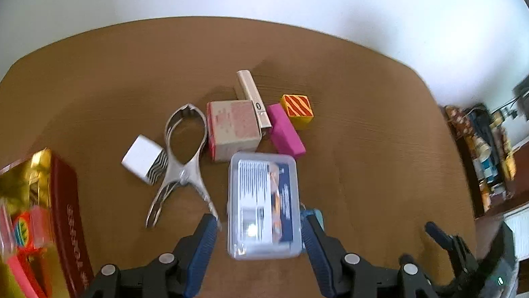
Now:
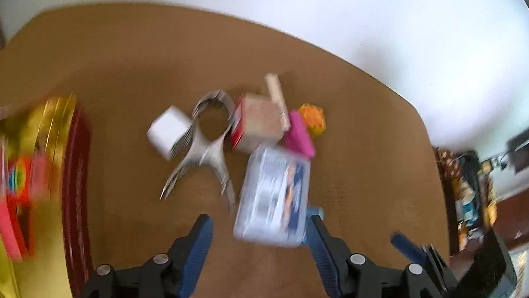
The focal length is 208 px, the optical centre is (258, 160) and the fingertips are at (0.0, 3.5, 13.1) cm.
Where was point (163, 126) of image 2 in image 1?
[136, 155]
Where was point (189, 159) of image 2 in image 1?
[168, 182]
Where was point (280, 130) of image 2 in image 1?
[258, 130]
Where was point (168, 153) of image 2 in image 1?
[148, 178]
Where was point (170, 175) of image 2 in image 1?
[153, 201]
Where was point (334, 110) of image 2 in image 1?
[322, 93]
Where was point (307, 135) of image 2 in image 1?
[292, 128]
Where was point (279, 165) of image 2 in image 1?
[258, 173]
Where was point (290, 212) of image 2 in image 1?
[281, 219]
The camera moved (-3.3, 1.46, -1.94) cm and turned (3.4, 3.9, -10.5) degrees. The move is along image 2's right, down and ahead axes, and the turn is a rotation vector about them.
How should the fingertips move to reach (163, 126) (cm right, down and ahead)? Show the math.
In image 1: (136, 155)
Lens distortion: too large to triangulate
Depth ≈ 18.1 cm
Right of the camera ≈ -9.0 cm
Down from the camera ≈ -3.2 cm
From the fingertips = (right, down, depth) - fingertips = (-9.0, -3.2, 18.1) - (0.0, 3.5, 13.1) = (-9.0, -6.7, 5.0) cm
Is that point where the fingertips would close? no
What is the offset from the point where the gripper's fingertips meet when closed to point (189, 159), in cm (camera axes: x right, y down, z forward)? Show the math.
In image 1: (168, 182)
Lens distortion: too large to triangulate
Depth ≈ 19.4 cm
Right of the camera ≈ -6.7 cm
Down from the camera ≈ -0.1 cm
From the fingertips = (right, down, depth) - fingertips = (-6.7, -0.1, 19.4) - (0.0, 3.5, 13.1) = (-6.7, -3.6, 6.3) cm
Is that point where the fingertips would close? no
